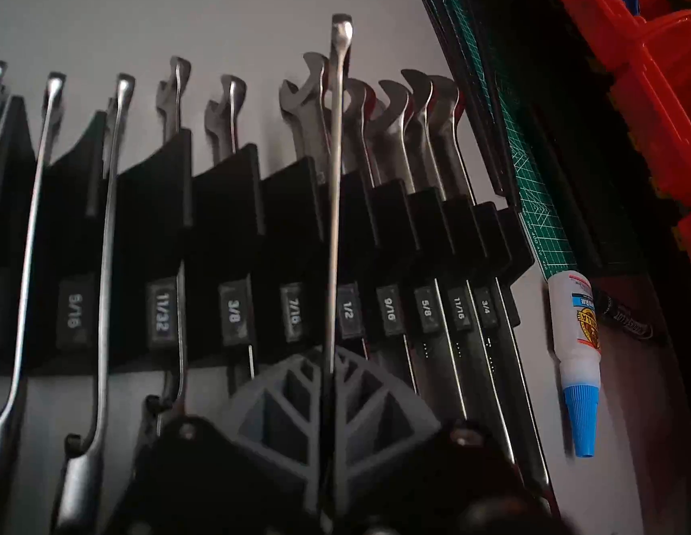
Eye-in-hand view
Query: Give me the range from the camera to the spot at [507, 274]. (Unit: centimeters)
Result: The camera is 16.7 centimetres from the spot at [507, 274].
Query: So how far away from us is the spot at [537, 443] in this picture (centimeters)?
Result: Looks like 14.5 centimetres.
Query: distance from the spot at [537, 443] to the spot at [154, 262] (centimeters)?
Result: The distance is about 14.8 centimetres.
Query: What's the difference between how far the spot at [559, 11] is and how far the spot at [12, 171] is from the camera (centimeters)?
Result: Just about 42.3 centimetres.
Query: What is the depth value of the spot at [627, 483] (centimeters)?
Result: 23.7 centimetres or so.
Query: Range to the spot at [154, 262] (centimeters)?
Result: Roughly 9.0 centimetres from the viewpoint.
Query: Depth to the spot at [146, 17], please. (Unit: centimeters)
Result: The camera is 14.4 centimetres from the spot at [146, 17].
